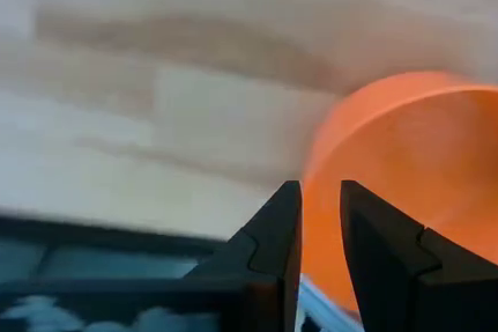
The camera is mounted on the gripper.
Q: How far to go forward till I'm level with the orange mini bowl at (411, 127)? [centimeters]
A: 6.4
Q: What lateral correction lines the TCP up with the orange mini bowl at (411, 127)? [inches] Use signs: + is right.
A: +1.7
